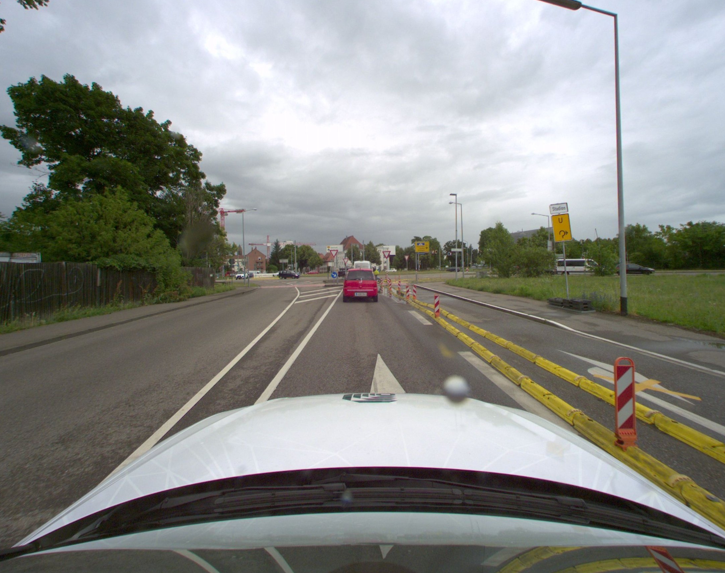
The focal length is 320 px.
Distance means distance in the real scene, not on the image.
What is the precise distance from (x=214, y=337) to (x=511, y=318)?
816cm

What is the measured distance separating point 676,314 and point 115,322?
16388 mm

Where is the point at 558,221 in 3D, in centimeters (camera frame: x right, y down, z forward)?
(654, -213, 1063)

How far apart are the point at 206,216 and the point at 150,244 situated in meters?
6.83

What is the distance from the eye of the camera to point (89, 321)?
434 inches

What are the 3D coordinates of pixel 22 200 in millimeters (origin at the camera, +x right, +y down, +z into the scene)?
(-18990, -4746, 17947)

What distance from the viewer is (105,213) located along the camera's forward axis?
56.8 feet

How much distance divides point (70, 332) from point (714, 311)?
54.8ft

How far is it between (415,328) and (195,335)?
5591mm

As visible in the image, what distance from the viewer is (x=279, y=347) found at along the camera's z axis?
255 inches

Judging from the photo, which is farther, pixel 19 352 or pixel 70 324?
pixel 70 324

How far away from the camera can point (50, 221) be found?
60.1 feet

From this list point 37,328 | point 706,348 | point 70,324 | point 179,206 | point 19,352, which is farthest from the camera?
point 179,206

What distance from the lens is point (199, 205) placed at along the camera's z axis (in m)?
28.4

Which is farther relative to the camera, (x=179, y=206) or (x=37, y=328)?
(x=179, y=206)

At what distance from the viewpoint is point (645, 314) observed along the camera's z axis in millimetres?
8644

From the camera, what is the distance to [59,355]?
6744mm

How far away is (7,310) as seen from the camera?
9650mm

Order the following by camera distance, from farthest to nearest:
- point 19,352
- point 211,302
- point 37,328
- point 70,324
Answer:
point 211,302 > point 70,324 > point 37,328 > point 19,352

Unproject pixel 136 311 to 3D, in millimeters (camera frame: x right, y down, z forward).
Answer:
(-9522, 1015, 13713)

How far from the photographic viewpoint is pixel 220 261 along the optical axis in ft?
148

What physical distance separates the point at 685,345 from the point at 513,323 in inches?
131
